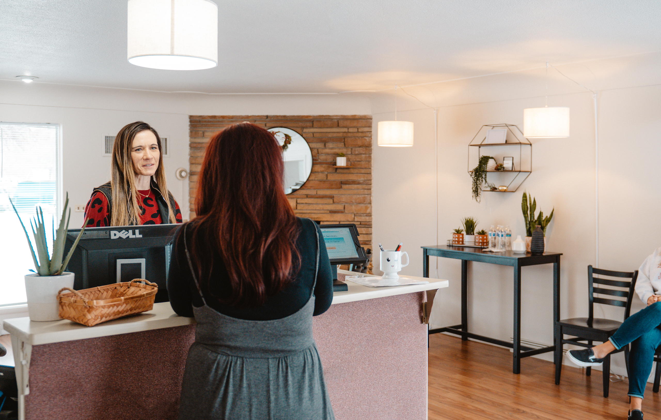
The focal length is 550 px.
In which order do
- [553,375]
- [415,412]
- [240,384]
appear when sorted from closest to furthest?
[240,384], [415,412], [553,375]

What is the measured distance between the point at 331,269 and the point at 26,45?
296 centimetres

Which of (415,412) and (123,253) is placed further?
(415,412)

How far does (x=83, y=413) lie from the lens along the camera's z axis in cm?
167

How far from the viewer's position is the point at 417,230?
560 centimetres

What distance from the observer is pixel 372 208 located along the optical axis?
6.00 meters

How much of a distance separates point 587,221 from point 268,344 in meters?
3.56

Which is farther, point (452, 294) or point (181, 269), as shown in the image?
point (452, 294)

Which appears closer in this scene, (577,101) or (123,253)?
(123,253)

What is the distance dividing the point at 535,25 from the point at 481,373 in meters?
2.46

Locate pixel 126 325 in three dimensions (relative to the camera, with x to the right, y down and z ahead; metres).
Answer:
(-0.61, 0.35, 1.67)

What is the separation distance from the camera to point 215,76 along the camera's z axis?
4.87m

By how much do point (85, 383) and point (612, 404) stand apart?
3.19m

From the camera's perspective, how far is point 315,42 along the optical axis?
3.72 m

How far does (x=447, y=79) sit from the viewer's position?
494 centimetres

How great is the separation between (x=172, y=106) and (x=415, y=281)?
4307 millimetres

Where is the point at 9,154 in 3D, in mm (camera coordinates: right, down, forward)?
(-3050, -529, 5270)

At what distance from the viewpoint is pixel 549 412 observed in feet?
11.0

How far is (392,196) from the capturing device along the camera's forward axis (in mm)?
5805

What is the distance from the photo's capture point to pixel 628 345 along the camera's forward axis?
3.82 metres

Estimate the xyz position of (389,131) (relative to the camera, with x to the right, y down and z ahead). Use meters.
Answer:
(0.52, -0.69, 4.91)

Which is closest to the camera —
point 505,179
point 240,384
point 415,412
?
point 240,384

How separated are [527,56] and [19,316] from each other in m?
5.18
